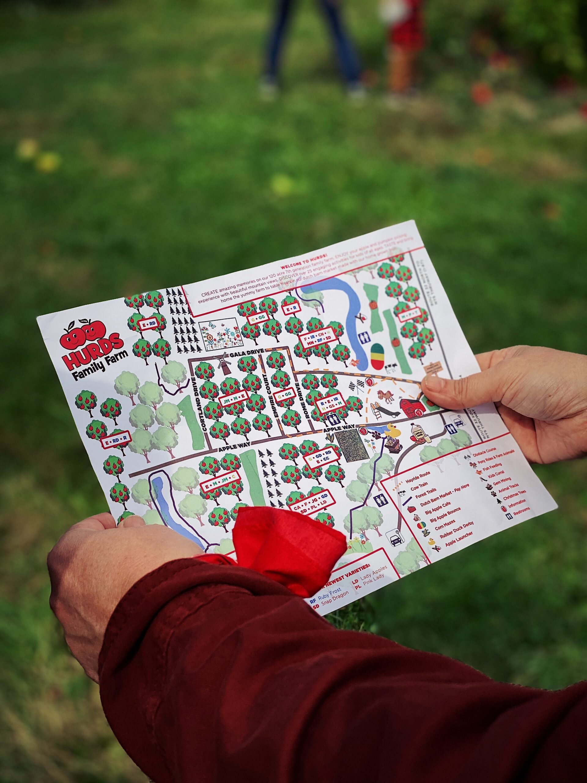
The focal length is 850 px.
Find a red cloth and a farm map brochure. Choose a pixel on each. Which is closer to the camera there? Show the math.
Red cloth: pixel (284, 548), depth ≈ 49.3 cm
Farm map brochure: pixel (297, 409), depth ≈ 58.9 cm
Depths: 49.3 < 58.9
Closer to the camera: red cloth
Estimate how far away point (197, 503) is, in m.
0.55
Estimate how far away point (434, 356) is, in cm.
63.4
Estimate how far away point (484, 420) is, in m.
0.63
